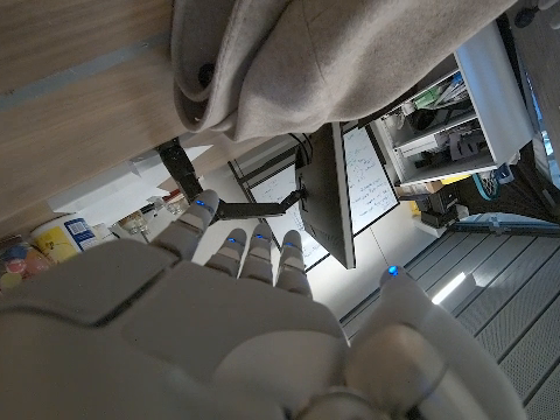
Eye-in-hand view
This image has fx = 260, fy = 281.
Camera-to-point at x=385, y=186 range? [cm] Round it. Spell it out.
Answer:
two hundred sixteen centimetres
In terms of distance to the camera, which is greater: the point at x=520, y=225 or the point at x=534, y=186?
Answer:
the point at x=520, y=225
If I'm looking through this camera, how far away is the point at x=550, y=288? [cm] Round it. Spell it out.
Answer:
one hundred thirty-nine centimetres
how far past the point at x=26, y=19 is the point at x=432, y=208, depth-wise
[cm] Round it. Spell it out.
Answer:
two hundred one centimetres
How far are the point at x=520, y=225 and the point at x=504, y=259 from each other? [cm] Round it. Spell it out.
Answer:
thirty-eight centimetres
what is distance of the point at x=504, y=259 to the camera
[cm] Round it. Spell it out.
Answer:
one hundred eighty centimetres
